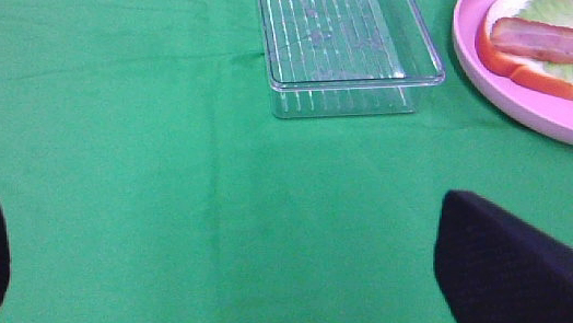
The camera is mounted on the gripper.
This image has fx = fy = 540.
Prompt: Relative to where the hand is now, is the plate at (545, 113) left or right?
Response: right

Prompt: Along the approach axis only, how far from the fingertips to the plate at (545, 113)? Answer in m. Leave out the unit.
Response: 0.299

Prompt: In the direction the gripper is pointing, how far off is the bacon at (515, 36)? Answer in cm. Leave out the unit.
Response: 32.8

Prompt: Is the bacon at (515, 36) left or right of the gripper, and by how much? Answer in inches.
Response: 9.7 right

